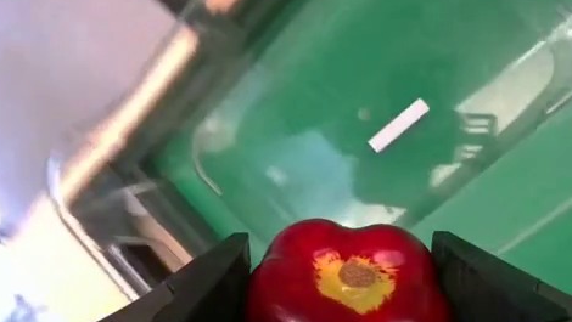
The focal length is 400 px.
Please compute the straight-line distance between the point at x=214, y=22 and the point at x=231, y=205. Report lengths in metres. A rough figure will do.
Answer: Roughly 0.12 m.
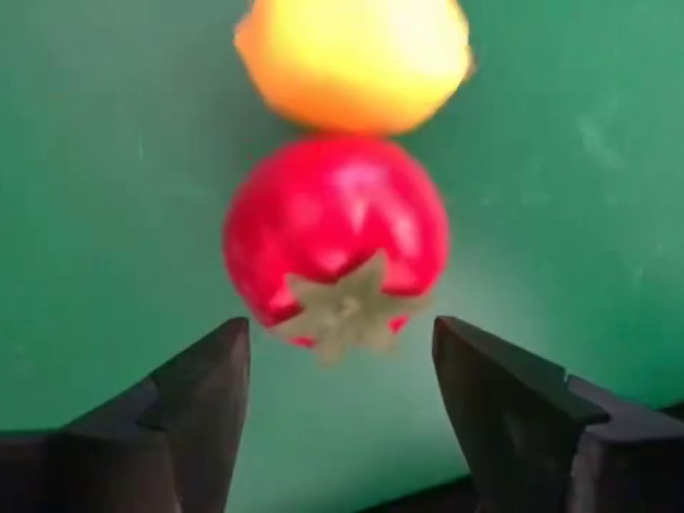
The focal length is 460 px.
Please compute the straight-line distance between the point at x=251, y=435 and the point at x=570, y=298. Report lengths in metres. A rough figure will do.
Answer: Roughly 0.15 m.
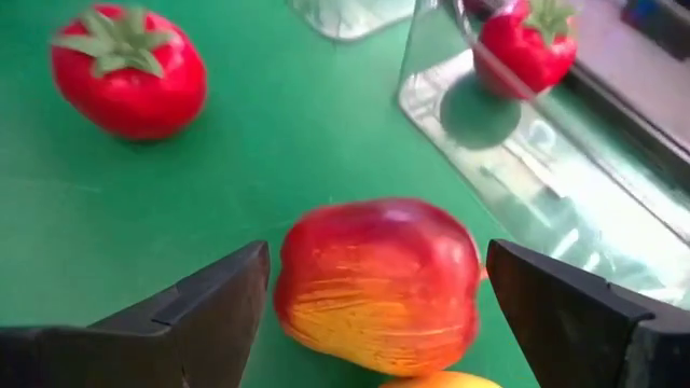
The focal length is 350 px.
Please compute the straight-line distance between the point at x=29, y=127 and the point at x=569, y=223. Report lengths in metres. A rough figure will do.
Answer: Roughly 0.34 m.
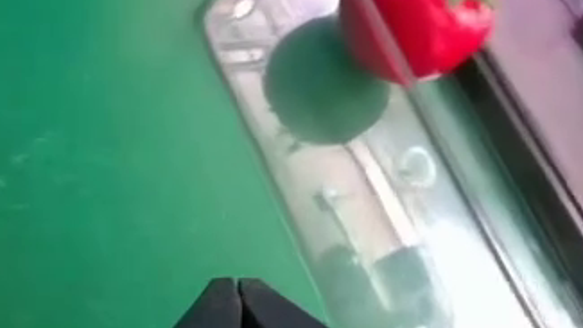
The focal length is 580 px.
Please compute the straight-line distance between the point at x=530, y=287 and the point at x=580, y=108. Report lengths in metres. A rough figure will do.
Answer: Roughly 2.23 m.
